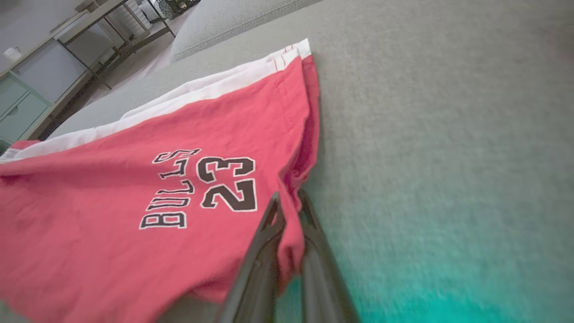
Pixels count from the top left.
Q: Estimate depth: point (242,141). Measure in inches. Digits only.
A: 5.0
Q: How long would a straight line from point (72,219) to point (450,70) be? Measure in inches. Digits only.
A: 9.5
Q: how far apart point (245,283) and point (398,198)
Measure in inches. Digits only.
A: 2.6
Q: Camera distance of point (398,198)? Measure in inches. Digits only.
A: 3.4
